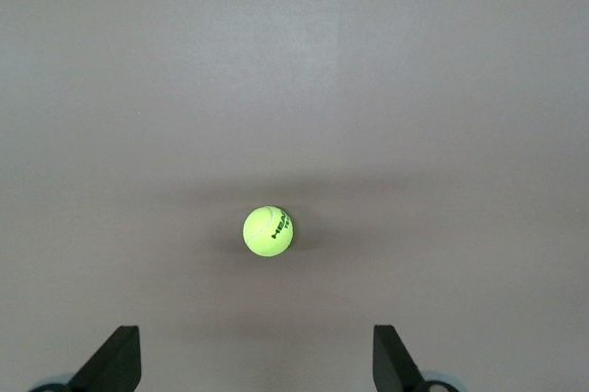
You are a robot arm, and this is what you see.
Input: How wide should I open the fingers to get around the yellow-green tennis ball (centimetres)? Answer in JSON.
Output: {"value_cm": 6.0}
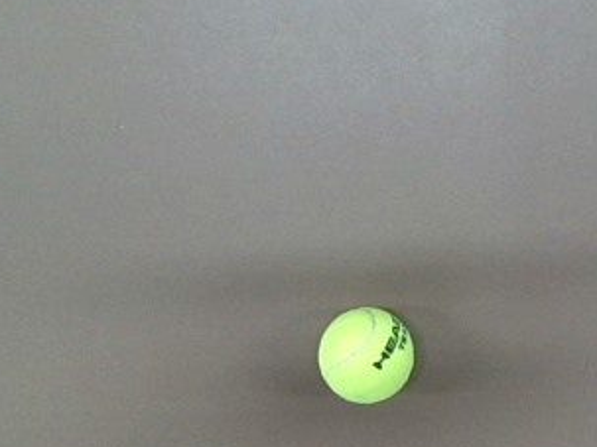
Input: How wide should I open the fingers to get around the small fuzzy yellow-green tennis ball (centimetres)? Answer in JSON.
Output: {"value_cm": 6.1}
